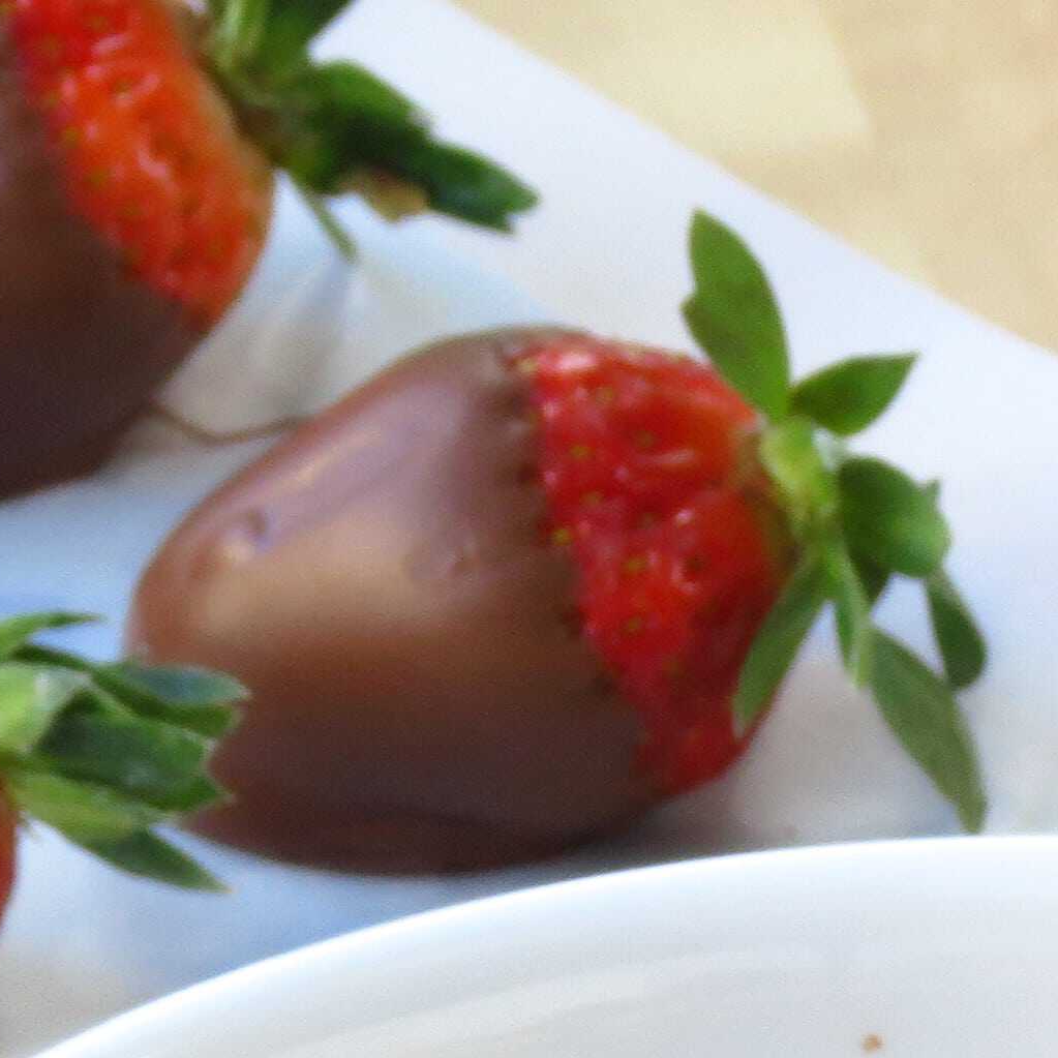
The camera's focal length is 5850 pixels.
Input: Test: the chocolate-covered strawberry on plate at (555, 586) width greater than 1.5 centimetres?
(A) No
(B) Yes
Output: (B)
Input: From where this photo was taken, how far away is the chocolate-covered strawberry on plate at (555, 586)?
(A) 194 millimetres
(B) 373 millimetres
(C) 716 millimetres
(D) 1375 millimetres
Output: (B)
